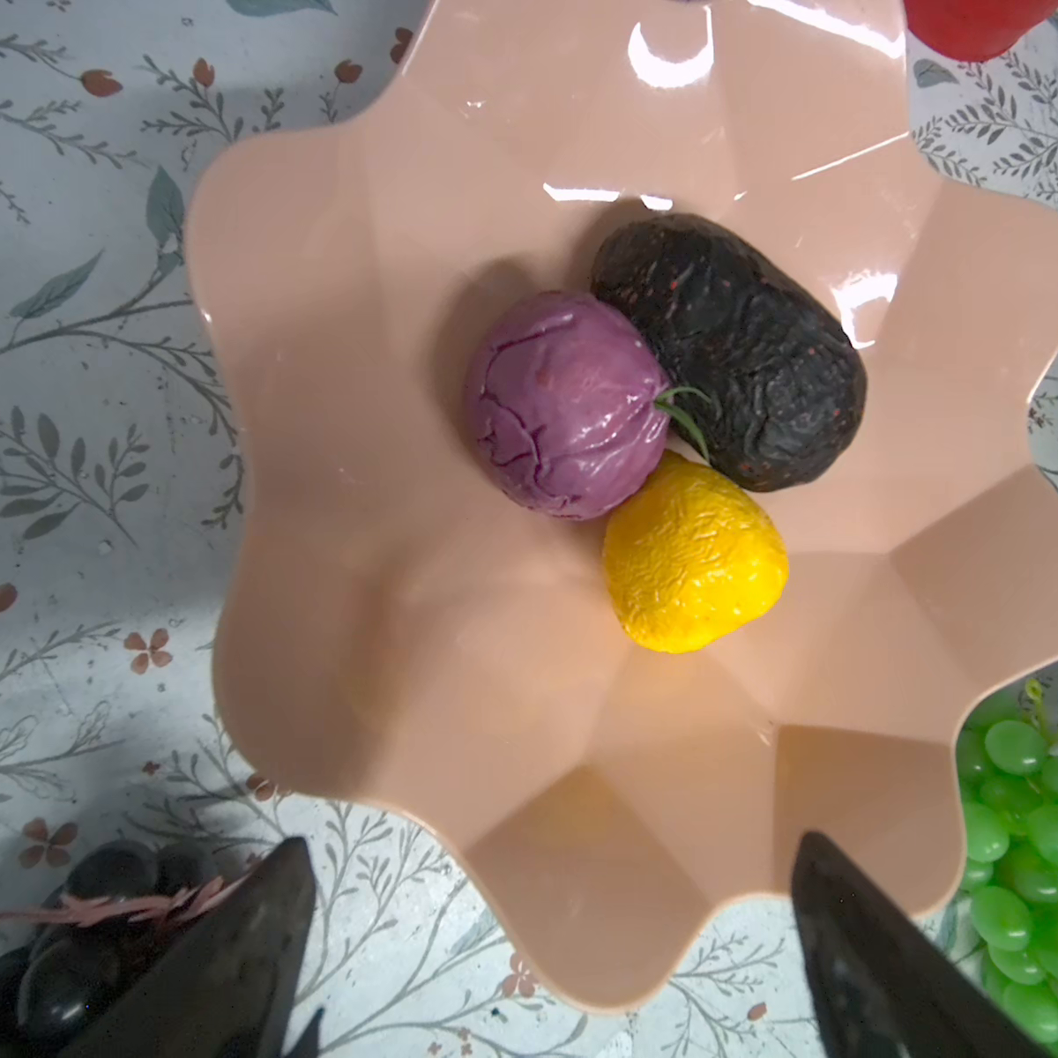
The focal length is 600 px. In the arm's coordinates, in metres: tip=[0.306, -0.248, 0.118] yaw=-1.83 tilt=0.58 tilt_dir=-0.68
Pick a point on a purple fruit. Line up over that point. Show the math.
Purple fruit: pixel (563, 404)
Spot straight below the gripper: (479, 750)
Error right in the picture ≈ 0.017 m
Error up in the picture ≈ 0.082 m
Picture right, in the arm's axes = (cos(yaw), sin(yaw)) = (cos(-1.83), sin(-1.83)) = (-0.256, -0.967)
Picture up, in the arm's axes = (-sin(yaw), cos(yaw)) = (0.967, -0.256)
Move = error right · picture right + error up · picture up = 0.017 · (-0.256, -0.967) + 0.082 · (0.967, -0.256) = (0.075, -0.037) m
New position = tip + move = (0.306, -0.248) + (0.075, -0.037) = (0.381, -0.285) m
Length of the move = √(0.075² + (-0.037)²) = 0.084 m
Lined up before the move (within 0.02 m)? 0.084 ≥ 0.02, so no
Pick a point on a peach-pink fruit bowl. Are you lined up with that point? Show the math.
Peach-pink fruit bowl: pixel (435, 642)
Spot straight below the gripper: (479, 750)
Error right in the picture ≈ -0.011 m
Error up in the picture ≈ 0.025 m
Picture right, in the arm's axes = (cos(yaw), sin(yaw)) = (cos(-1.83), sin(-1.83)) = (-0.256, -0.967)
Picture up, in the arm's axes = (-sin(yaw), cos(yaw)) = (0.967, -0.256)
Move = error right · picture right + error up · picture up = -0.011 · (-0.256, -0.967) + 0.025 · (0.967, -0.256) = (0.027, 0.004) m
New position = tip + move = (0.306, -0.248) + (0.027, 0.004) = (0.333, -0.244) m
Length of the move = √(0.027² + 0.004²) = 0.027 m
Lined up (within 0.02 m)? 0.027 ≥ 0.02, so no
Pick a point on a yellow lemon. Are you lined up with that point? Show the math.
Yellow lemon: pixel (697, 549)
Spot straight below the gripper: (479, 750)
Error right in the picture ≈ 0.055 m
Error up in the picture ≈ 0.049 m
Picture right, in the arm's axes = (cos(yaw), sin(yaw)) = (cos(-1.83), sin(-1.83)) = (-0.256, -0.967)
Picture up, in the arm's axes = (-sin(yaw), cos(yaw)) = (0.967, -0.256)
Move = error right · picture right + error up · picture up = 0.055 · (-0.256, -0.967) + 0.049 · (0.967, -0.256) = (0.033, -0.066) m
New position = tip + move = (0.306, -0.248) + (0.033, -0.066) = (0.339, -0.314) m
Length of the move = √(0.033² + (-0.066)²) = 0.074 m
Lined up (within 0.02 m)? 0.074 ≥ 0.02, so no
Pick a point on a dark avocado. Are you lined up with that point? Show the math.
Dark avocado: pixel (728, 349)
Spot straight below the gripper: (479, 750)
Error right in the picture ≈ 0.064 m
Error up in the picture ≈ 0.100 m
Picture right, in the arm's axes = (cos(yaw), sin(yaw)) = (cos(-1.83), sin(-1.83)) = (-0.256, -0.967)
Picture up, in the arm's axes = (-sin(yaw), cos(yaw)) = (0.967, -0.256)
Move = error right · picture right + error up · picture up = 0.064 · (-0.256, -0.967) + 0.100 · (0.967, -0.256) = (0.080, -0.087) m
New position = tip + move = (0.306, -0.248) + (0.080, -0.087) = (0.386, -0.335) m
Length of the move = √(0.080² + (-0.087)²) = 0.118 m
Lined up (within 0.02 m)? 0.118 ≥ 0.02, so no
